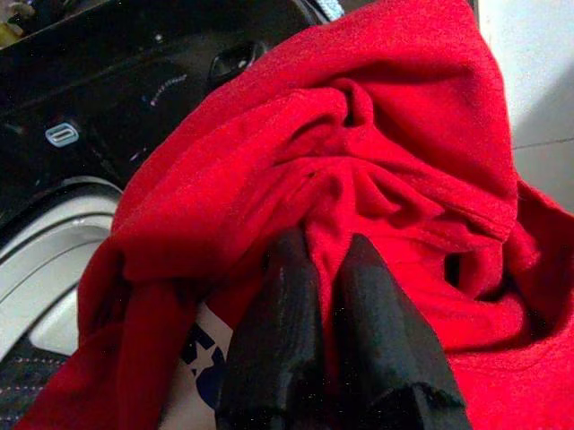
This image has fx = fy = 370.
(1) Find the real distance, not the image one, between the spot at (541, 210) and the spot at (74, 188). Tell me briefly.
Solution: 16.0in
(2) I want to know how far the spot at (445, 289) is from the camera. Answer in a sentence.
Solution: It's roughly 4.1in from the lens.
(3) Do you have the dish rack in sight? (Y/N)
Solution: N
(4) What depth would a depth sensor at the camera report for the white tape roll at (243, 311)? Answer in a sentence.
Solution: I'd need a view that shows the white tape roll, and this one doesn't.
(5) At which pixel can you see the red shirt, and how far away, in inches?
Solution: (377, 170), 4.0in
